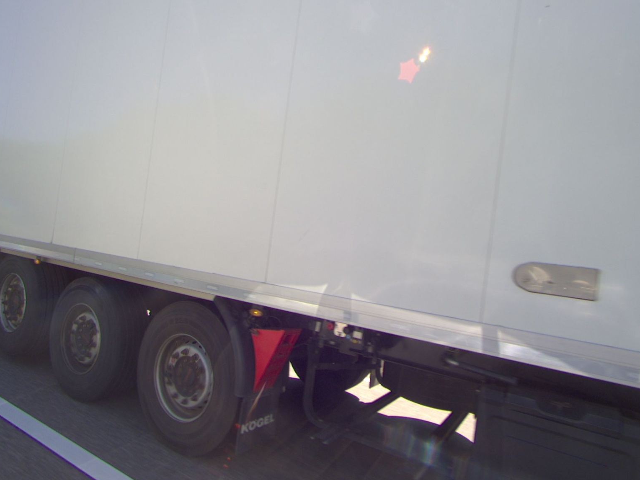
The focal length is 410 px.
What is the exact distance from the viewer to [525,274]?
179cm

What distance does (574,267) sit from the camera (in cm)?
171

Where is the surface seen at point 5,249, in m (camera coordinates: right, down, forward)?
(-3.18, 0.09, 4.17)

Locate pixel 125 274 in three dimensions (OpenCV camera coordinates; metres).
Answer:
(-1.47, 0.25, 3.11)

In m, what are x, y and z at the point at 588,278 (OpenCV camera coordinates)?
(1.09, 0.15, 1.68)

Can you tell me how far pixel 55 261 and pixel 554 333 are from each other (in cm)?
385

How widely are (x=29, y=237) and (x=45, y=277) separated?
1.30ft

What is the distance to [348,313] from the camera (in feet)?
6.85

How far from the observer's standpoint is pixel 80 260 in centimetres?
345

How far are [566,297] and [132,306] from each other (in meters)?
3.07

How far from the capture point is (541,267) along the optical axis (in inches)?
69.5

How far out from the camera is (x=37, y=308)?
3938mm

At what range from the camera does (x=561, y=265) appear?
173 cm

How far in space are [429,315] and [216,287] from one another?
1.38m

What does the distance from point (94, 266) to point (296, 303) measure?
1.96m

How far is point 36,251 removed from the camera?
383cm

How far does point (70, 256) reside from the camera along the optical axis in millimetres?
3541

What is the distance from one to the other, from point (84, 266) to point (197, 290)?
4.36 ft
